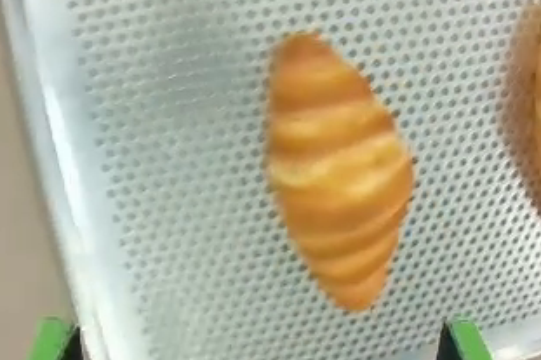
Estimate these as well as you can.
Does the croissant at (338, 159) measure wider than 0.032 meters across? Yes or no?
Yes.
